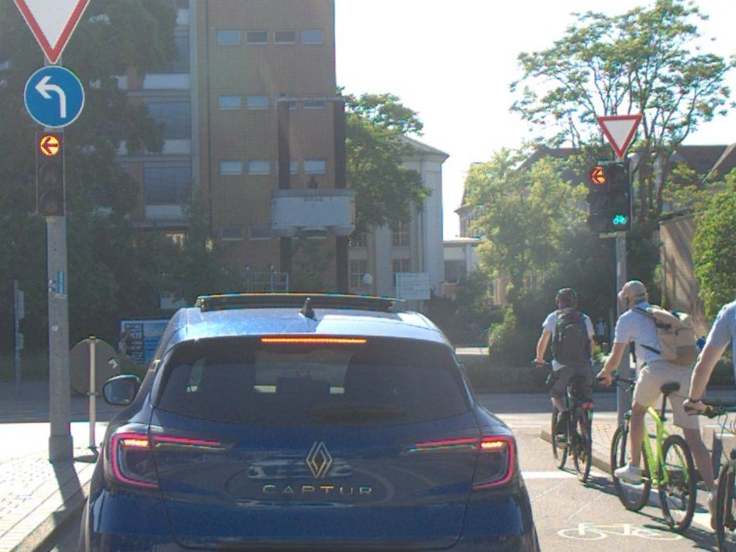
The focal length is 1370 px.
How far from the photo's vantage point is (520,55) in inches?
2729

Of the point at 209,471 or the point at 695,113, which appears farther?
the point at 695,113

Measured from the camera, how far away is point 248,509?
482 centimetres

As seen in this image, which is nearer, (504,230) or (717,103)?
(717,103)

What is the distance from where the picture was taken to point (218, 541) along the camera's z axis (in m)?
4.78

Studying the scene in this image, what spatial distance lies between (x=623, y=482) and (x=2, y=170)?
141ft

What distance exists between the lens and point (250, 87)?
79693 mm

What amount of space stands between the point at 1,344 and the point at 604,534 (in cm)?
5448

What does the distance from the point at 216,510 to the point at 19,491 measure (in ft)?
21.4

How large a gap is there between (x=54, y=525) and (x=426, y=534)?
4990 millimetres

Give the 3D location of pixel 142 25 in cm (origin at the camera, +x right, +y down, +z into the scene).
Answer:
(-916, -969, 5548)

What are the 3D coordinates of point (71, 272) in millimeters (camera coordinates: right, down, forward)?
(-11751, -141, 53794)

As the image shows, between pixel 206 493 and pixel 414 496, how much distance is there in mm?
741

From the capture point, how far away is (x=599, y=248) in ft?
132

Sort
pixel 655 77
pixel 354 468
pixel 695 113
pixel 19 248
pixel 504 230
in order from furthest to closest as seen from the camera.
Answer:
pixel 504 230, pixel 695 113, pixel 655 77, pixel 19 248, pixel 354 468

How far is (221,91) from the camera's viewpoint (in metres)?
79.5

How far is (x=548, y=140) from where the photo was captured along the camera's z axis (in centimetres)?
7050

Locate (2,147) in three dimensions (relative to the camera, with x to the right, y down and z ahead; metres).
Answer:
(-13.80, -4.61, 51.21)

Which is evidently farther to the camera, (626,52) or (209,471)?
(626,52)

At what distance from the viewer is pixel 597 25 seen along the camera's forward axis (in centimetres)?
6763

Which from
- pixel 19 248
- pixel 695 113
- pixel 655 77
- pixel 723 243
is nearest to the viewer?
pixel 723 243

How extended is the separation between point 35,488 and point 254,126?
69.3m

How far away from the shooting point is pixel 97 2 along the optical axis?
44.6 ft
